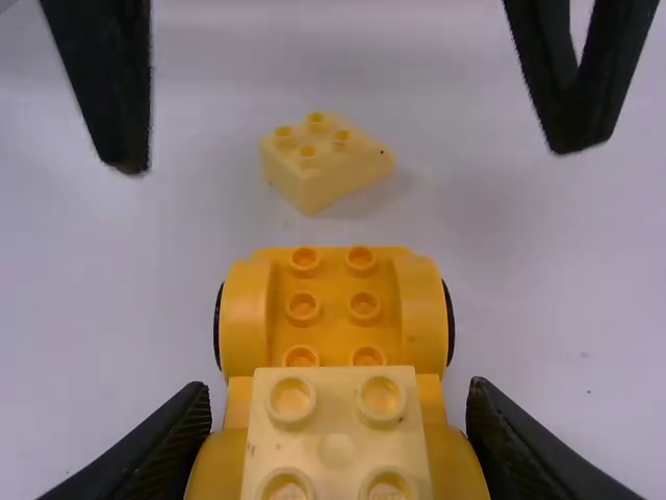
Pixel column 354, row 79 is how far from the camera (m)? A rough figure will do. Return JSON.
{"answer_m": 0.23}
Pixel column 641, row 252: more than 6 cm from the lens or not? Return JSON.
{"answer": true}
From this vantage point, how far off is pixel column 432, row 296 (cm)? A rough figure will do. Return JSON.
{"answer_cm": 10}
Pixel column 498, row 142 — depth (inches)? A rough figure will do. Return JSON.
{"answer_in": 8}
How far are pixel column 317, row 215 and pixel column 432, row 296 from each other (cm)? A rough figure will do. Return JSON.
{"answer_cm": 7}
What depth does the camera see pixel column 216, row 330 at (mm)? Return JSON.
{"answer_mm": 101}
